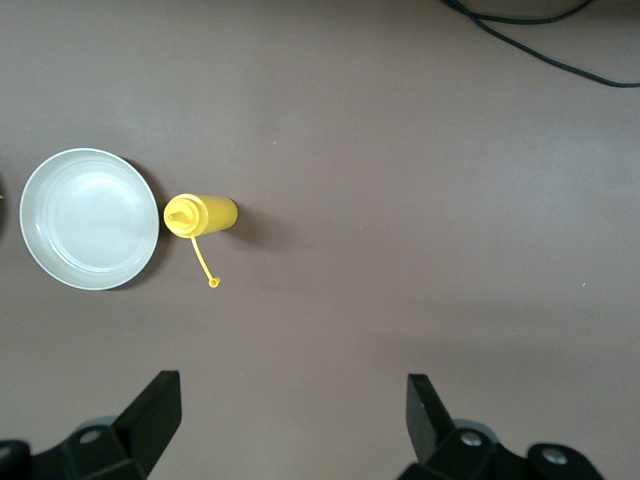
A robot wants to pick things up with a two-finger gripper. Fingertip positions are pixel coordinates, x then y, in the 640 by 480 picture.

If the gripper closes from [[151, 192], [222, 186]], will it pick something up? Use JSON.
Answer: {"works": false, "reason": "slips"}

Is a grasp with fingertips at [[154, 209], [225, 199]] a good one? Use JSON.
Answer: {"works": true}

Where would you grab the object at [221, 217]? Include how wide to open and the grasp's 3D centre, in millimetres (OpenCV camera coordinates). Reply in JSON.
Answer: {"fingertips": [[166, 201], [213, 233]], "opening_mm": 66, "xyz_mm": [-153, -28, 447]}

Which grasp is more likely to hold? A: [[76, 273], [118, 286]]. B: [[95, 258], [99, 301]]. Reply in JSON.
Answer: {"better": "B", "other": "too_narrow"}

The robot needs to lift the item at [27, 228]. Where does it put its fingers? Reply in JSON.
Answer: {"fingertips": [[101, 265], [106, 294]]}

